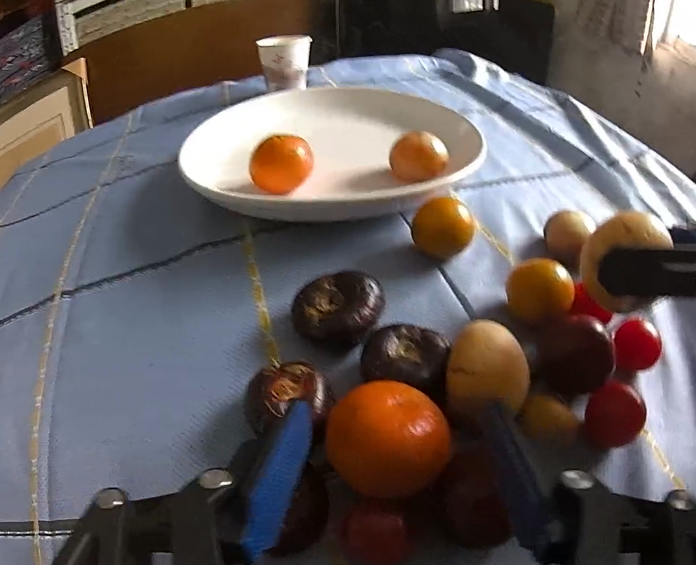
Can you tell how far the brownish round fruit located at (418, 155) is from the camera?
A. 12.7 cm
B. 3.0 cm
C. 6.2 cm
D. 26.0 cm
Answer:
D. 26.0 cm
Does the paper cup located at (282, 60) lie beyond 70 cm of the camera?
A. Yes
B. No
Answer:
B. No
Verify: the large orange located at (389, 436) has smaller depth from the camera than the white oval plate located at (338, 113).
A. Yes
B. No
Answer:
A. Yes
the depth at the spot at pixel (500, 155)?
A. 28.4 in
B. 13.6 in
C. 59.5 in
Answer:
B. 13.6 in
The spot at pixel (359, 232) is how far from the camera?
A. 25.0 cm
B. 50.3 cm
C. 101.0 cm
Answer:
A. 25.0 cm
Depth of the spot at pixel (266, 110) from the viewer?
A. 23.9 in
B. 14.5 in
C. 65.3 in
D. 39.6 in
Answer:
B. 14.5 in
